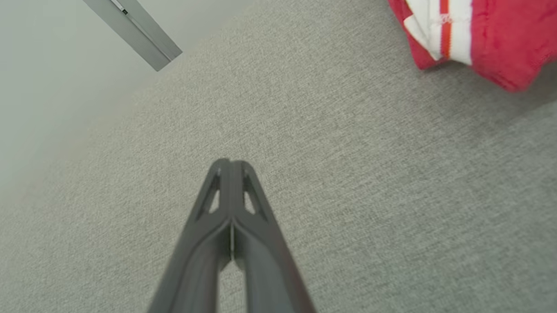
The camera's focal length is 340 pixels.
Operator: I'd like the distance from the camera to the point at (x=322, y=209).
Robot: 0.176 metres
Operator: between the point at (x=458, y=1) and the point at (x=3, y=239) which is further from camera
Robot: The point at (x=3, y=239)
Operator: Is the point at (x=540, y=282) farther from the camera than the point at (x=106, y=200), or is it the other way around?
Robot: The point at (x=106, y=200)
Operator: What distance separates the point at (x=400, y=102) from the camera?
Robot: 0.189 metres
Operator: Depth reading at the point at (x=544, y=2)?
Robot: 0.131 metres
